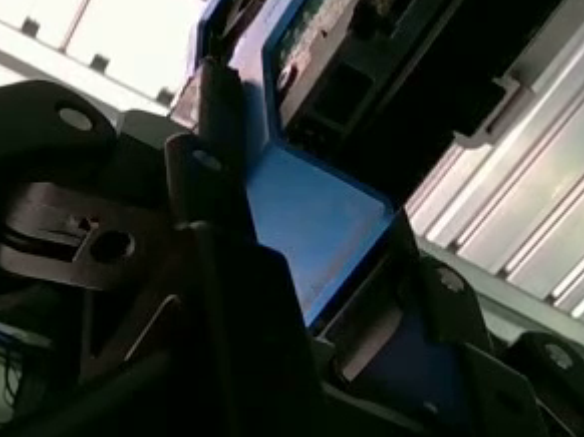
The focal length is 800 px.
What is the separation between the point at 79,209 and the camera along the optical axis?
0.103 metres

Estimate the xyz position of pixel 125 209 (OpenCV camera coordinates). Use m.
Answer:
(-0.022, -0.001, 0.105)

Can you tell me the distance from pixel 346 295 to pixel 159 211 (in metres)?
0.047

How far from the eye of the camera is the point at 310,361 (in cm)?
8.5

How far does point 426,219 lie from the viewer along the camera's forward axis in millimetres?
483

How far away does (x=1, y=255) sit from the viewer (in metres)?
0.102

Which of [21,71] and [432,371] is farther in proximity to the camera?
[21,71]

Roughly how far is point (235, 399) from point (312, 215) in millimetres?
66

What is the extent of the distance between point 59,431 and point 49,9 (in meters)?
0.369

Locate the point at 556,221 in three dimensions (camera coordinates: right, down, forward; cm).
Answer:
(15.8, 0.2, 49.1)

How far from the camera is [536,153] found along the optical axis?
465 mm

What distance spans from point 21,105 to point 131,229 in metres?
0.022

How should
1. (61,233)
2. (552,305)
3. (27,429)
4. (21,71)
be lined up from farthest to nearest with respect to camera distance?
(552,305) → (21,71) → (61,233) → (27,429)

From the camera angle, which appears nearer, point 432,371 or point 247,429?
point 247,429

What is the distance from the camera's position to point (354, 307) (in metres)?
0.141

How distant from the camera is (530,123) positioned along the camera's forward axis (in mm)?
454

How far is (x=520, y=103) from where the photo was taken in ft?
1.364

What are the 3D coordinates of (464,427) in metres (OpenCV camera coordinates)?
(0.019, 0.024, 0.092)

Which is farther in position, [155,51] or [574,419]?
[155,51]

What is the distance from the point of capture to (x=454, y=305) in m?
0.123

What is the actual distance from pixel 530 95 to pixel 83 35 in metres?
0.233

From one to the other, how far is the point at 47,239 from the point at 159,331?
2.4cm

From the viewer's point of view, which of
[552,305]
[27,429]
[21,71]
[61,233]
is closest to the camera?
[27,429]
